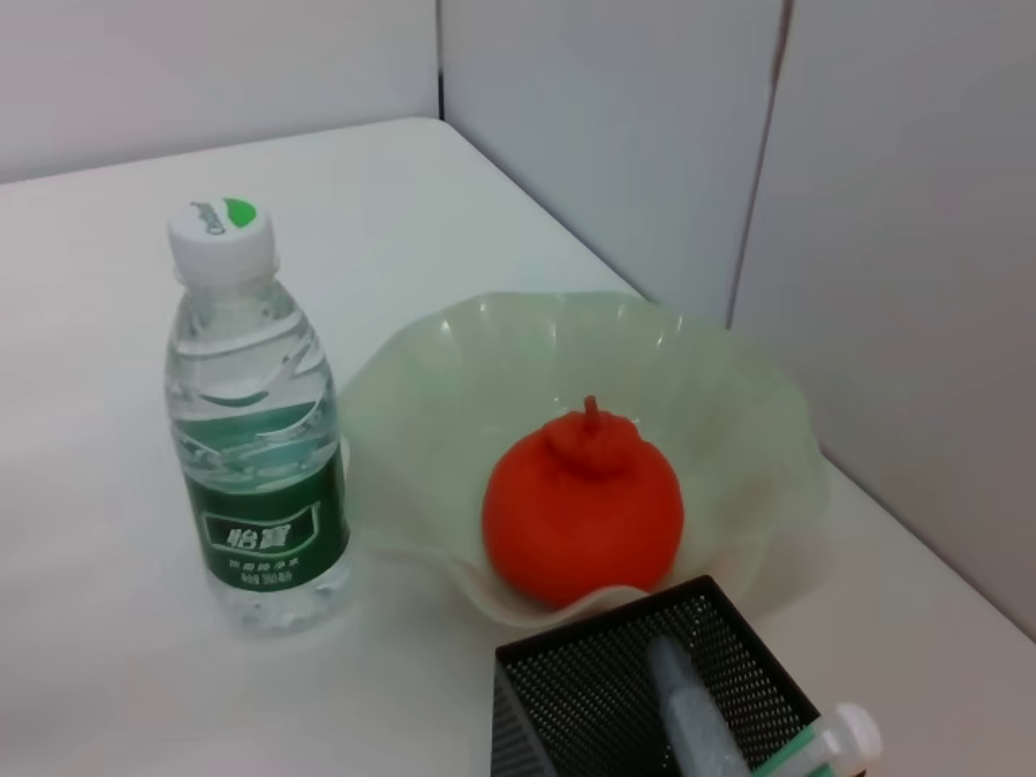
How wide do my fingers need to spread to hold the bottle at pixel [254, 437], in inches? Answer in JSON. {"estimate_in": 2.3}
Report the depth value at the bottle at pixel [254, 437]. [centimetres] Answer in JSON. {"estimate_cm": 34.5}
